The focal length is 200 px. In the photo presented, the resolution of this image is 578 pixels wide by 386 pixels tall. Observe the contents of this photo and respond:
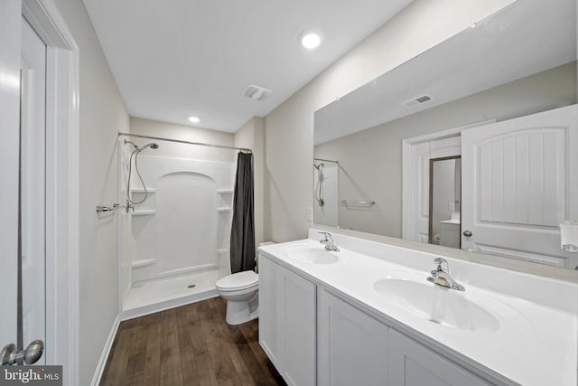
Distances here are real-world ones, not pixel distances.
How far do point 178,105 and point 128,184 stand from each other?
4.03 feet

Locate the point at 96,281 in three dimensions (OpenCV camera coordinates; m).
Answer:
(-1.34, 0.61, 1.41)

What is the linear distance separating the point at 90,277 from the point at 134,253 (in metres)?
1.78

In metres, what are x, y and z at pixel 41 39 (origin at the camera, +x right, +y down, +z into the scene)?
(-1.10, -0.68, 0.90)

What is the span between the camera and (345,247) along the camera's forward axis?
5.19 ft

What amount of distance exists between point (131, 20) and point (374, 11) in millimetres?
1505

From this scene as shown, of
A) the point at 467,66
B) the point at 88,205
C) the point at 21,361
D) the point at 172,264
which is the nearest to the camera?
the point at 21,361

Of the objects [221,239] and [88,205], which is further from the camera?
[221,239]

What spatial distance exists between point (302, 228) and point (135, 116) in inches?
109

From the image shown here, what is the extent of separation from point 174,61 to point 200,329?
243cm

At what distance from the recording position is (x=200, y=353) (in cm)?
168

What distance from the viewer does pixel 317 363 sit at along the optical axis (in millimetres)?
1068

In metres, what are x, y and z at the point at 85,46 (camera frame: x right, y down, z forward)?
(-1.19, -0.86, 1.19)

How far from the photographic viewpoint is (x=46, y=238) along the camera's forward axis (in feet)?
2.99

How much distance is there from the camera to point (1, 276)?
1.45 feet

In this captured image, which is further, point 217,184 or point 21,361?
point 217,184

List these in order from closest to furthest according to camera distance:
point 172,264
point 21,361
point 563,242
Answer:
1. point 21,361
2. point 563,242
3. point 172,264

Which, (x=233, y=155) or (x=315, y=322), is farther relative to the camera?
(x=233, y=155)

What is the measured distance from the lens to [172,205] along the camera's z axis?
309cm

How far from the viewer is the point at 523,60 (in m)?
0.85

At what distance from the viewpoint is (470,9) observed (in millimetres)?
960

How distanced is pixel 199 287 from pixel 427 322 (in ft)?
9.26

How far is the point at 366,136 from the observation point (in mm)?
1488
